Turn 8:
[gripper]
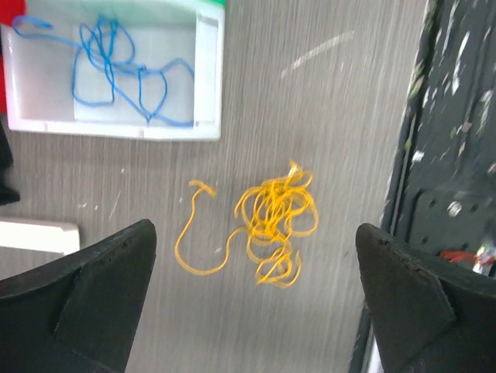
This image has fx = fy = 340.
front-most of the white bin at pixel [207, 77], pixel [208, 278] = the white bin at pixel [207, 77]
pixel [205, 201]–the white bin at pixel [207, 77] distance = 0.131 m
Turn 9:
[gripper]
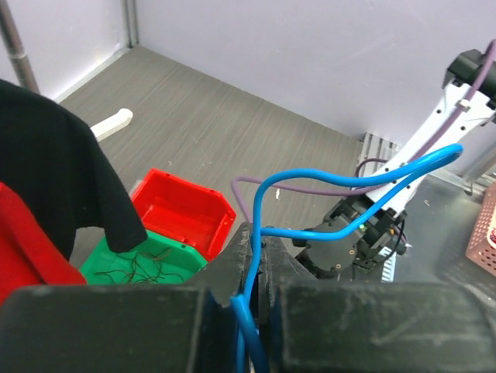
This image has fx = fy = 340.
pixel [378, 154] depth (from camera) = 0.878 m
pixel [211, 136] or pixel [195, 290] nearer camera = pixel [195, 290]
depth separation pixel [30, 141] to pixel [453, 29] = 0.339 m
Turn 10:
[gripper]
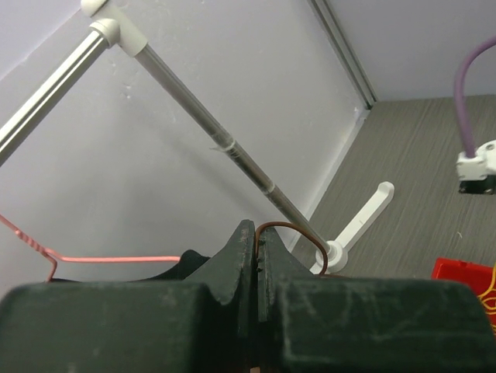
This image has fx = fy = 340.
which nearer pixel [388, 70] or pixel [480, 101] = pixel [480, 101]
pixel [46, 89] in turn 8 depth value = 0.327 m
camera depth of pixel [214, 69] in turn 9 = 0.949 m
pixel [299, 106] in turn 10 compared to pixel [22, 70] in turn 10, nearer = pixel [22, 70] in turn 10
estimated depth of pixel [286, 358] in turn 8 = 0.389 m
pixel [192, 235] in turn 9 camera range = 0.652 m
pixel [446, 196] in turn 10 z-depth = 0.591 m
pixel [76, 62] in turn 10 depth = 0.306 m
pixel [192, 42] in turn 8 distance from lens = 0.339 m
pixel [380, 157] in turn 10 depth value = 0.745 m
